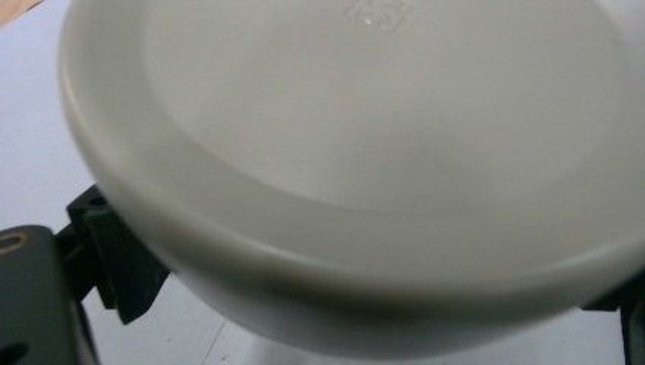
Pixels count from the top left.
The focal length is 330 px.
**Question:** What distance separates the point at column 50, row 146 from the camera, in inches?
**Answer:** 8.9 in

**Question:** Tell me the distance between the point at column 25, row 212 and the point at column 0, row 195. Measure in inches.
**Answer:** 0.9 in

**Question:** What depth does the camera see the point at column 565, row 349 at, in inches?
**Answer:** 6.9 in

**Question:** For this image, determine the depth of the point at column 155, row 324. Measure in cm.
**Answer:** 17.1 cm

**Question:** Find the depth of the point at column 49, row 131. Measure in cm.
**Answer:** 23.1 cm

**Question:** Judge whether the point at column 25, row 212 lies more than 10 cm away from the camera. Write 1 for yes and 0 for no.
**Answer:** 1

